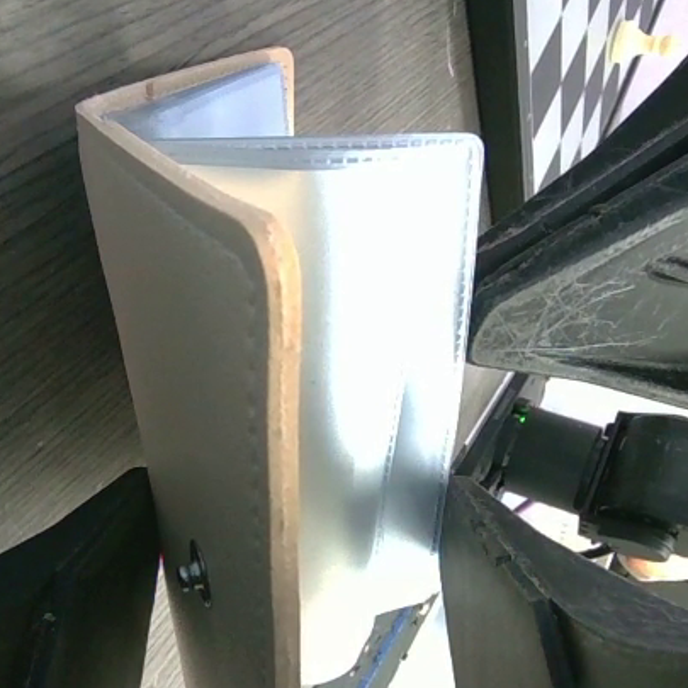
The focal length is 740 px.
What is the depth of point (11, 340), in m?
0.133
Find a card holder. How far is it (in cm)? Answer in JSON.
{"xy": [284, 243], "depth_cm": 7.6}
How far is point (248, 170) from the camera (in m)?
0.100
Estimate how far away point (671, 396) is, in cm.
14.0
